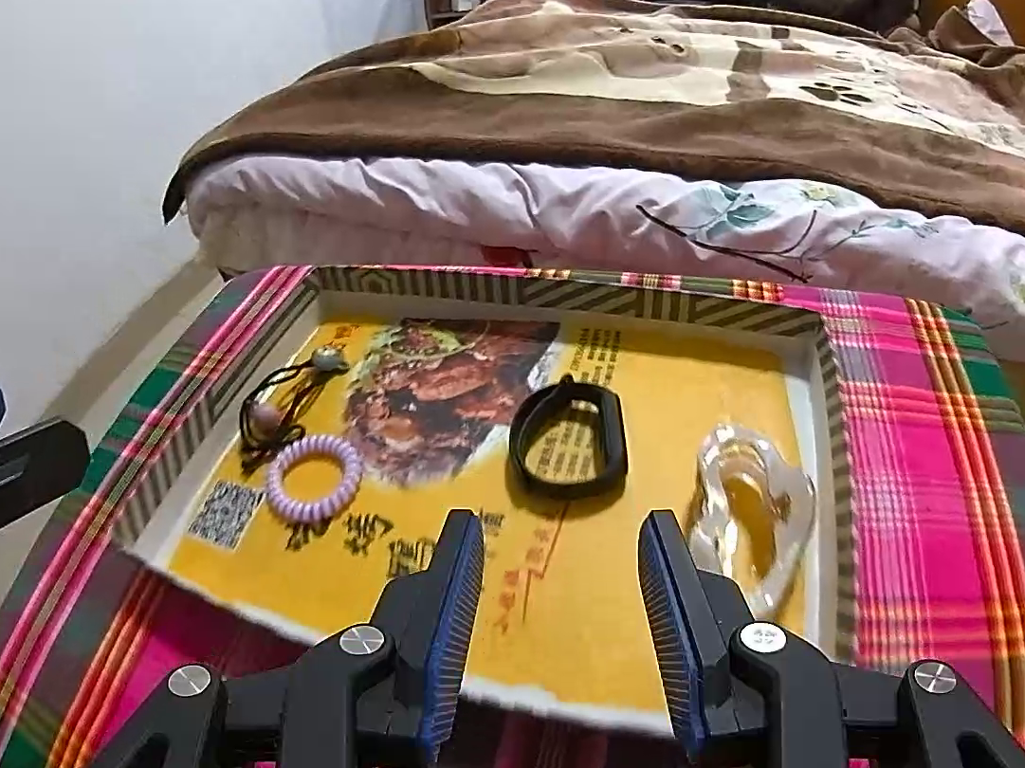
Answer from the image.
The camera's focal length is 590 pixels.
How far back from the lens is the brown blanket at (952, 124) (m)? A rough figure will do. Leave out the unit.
0.83
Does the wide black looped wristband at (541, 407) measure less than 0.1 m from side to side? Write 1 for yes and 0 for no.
1
